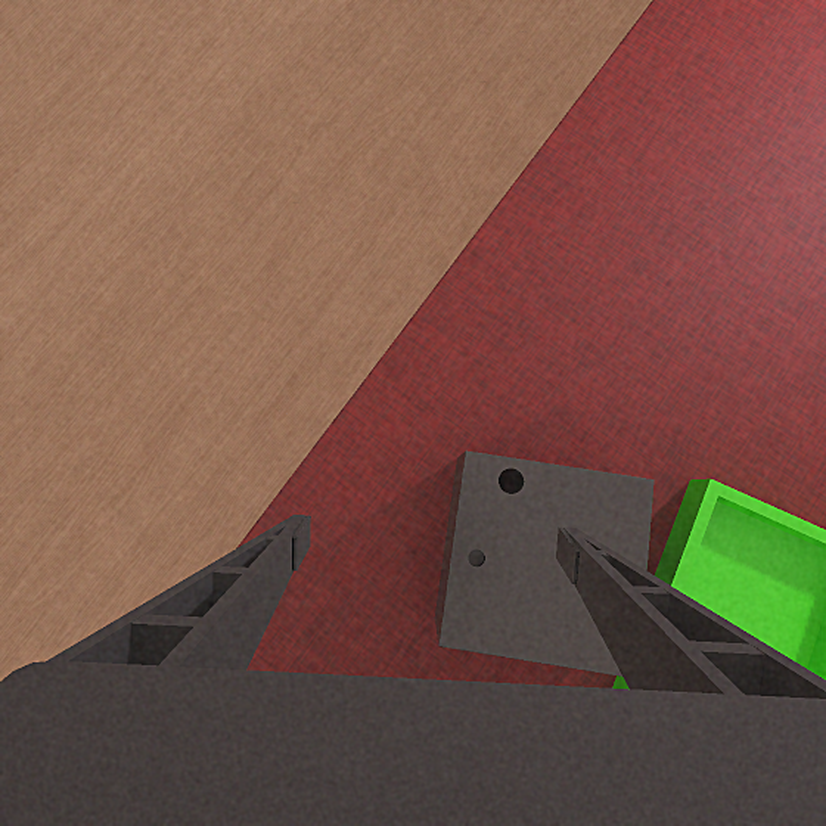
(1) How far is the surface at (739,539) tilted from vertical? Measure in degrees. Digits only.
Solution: 90
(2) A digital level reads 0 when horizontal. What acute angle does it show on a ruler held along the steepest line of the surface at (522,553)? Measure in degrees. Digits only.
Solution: 0
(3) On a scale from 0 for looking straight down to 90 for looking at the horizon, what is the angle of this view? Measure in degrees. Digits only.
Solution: 9
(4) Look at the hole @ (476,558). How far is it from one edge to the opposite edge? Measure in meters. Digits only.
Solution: 0.01
